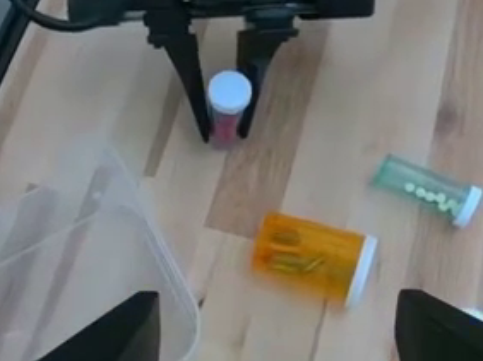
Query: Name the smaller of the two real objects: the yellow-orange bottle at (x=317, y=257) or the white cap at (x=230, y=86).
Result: The white cap.
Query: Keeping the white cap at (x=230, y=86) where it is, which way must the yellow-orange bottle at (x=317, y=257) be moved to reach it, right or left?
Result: Left.
